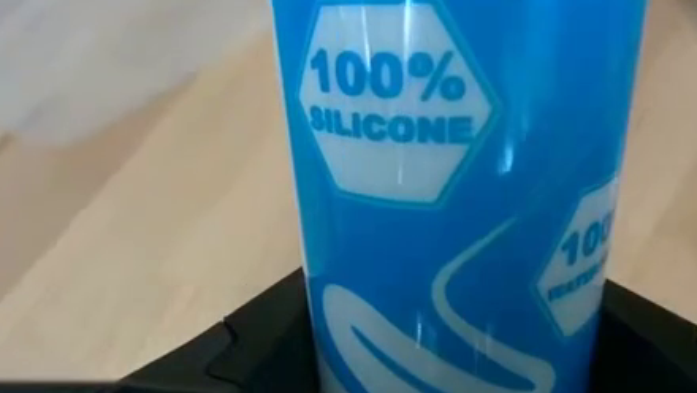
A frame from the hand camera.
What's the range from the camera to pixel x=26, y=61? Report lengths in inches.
11 in.
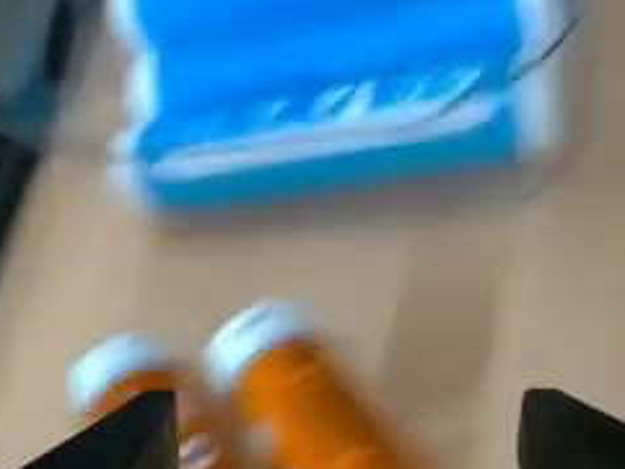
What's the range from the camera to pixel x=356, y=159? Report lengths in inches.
16 in.
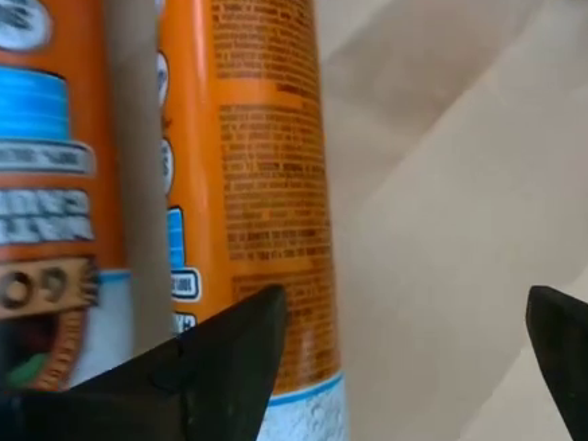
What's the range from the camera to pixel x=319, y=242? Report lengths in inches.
5 in.
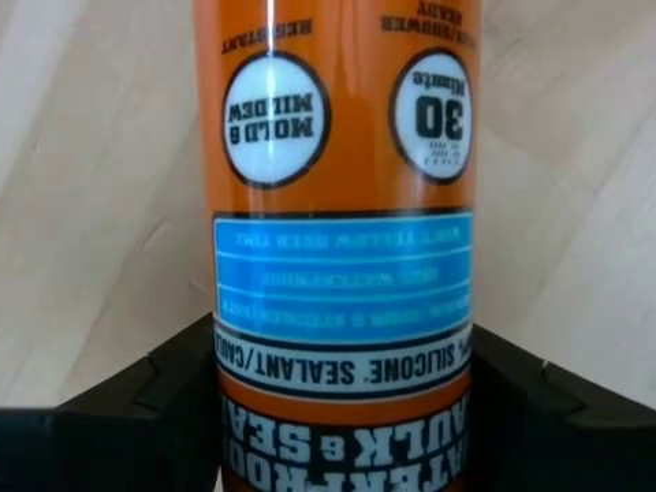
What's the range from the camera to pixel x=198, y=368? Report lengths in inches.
3 in.
